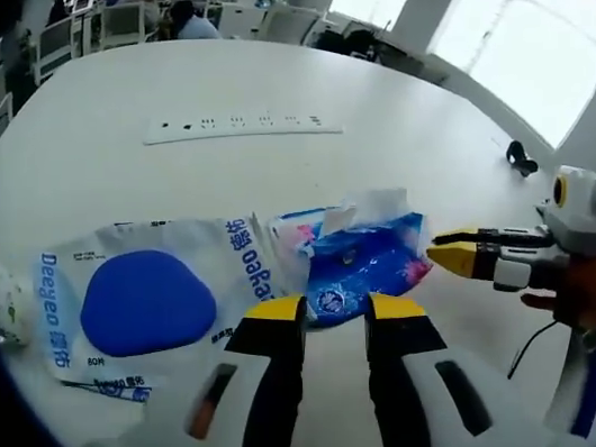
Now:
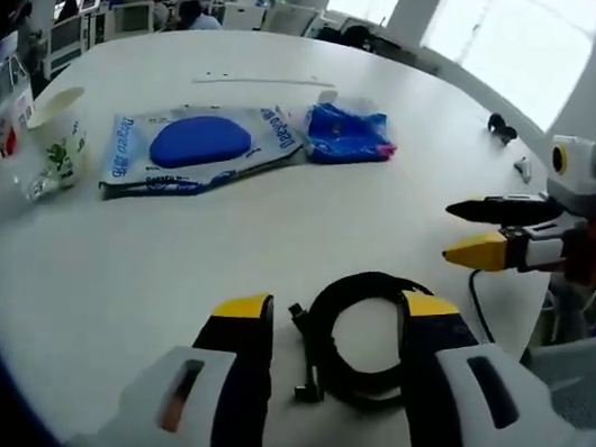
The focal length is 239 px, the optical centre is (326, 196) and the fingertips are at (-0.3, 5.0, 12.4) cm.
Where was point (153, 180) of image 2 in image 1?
[102, 383]
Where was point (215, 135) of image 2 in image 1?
[161, 296]
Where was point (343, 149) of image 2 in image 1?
[359, 294]
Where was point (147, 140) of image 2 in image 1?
[78, 301]
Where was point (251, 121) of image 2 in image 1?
[213, 254]
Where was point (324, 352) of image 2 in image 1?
out of view
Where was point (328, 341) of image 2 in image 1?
out of view
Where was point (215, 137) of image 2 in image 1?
[162, 302]
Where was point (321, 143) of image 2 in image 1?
[326, 293]
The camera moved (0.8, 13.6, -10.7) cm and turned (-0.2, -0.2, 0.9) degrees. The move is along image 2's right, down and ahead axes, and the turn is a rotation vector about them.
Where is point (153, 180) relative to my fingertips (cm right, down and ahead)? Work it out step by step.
Same point in image 1: (102, 383)
Lens distortion: too large to triangulate
Estimated depth ≈ 16.8 cm
Right of the camera ≈ -15.1 cm
Down from the camera ≈ -1.4 cm
From the fingertips = (right, down, depth) - fingertips = (-15.1, -1.4, 16.8) - (-0.3, 5.0, 12.4) = (-14.8, -6.4, 4.4) cm
If I closed now, would that point be between the fingertips? no
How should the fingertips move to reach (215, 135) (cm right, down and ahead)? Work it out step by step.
Same point in image 1: (161, 296)
Lens distortion: too large to triangulate
Estimated depth ≈ 22.8 cm
Right of the camera ≈ -11.8 cm
Down from the camera ≈ -6.5 cm
From the fingertips = (right, down, depth) - fingertips = (-11.8, -6.5, 22.8) - (-0.3, 5.0, 12.4) = (-11.5, -11.5, 10.4) cm
If I closed now, would that point be between the fingertips? no
